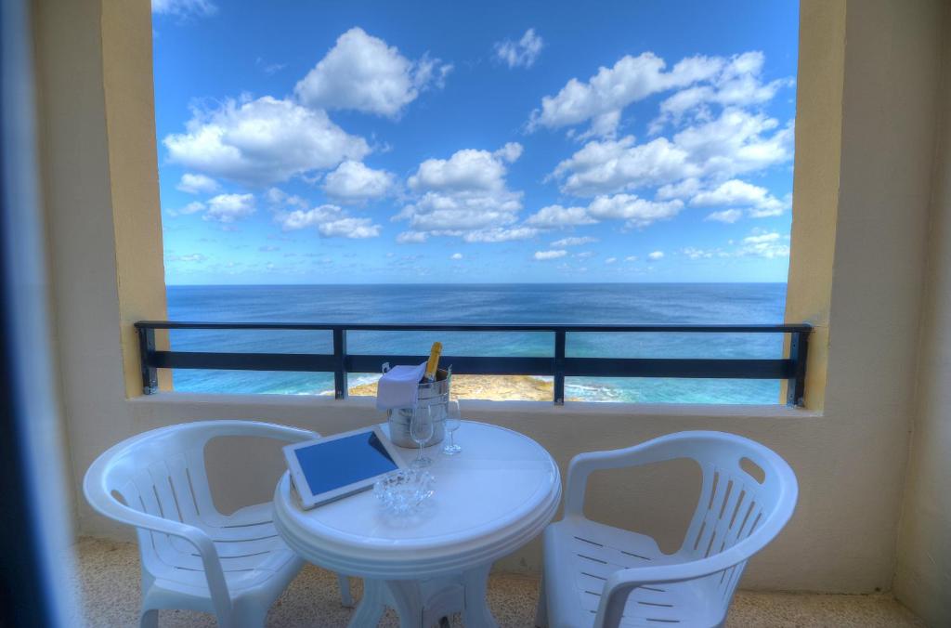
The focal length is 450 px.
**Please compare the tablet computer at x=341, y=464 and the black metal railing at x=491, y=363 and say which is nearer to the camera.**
Should be the tablet computer.

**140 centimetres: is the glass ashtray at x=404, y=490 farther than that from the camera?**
No.

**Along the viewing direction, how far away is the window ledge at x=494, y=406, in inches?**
Roughly 55.8 inches from the viewpoint.

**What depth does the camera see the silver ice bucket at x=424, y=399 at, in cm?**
Depth: 101.0 centimetres.

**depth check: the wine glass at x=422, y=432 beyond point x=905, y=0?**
No.

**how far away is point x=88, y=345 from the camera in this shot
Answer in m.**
Approximately 1.526 metres.

